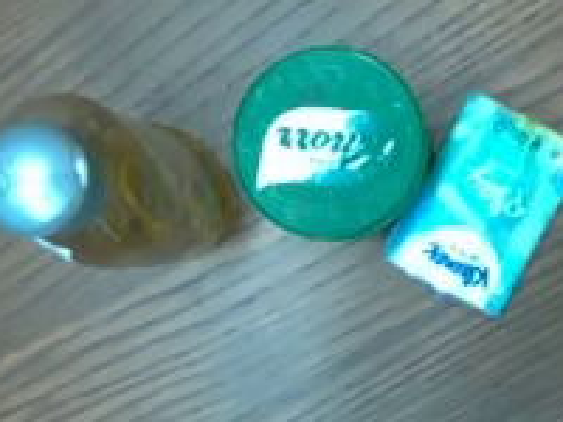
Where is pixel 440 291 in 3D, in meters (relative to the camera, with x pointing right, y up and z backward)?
(0.061, -0.031, -0.361)

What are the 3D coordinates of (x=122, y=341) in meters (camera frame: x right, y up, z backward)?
(-0.071, -0.058, -0.401)

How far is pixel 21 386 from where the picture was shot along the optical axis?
40.7 centimetres

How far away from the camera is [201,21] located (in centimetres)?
39.7

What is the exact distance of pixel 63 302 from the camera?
40.4 cm

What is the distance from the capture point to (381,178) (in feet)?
0.982

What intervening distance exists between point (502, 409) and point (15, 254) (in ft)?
0.725

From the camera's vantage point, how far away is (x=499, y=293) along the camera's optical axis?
35.5cm

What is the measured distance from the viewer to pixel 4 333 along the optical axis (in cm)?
40.8

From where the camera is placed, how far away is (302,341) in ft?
1.281

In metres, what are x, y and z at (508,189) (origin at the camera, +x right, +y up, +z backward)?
(0.086, 0.008, -0.354)

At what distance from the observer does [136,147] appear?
0.889ft

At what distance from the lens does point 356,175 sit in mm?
299
